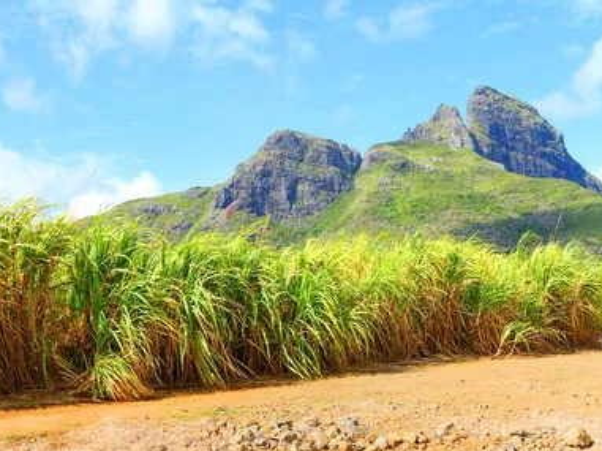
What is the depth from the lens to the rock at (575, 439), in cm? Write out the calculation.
Edge pixels: (561, 438), (594, 441)
True size across the view: about 15.3 cm
Size in the image = sqrt((594 - 561)^2 + (441 - 438)^2) = 33 px
Focal length: about 620 px
Depth = focal length * true size / size in the image = 620 * 15.3 / 33 = 287.5 cm
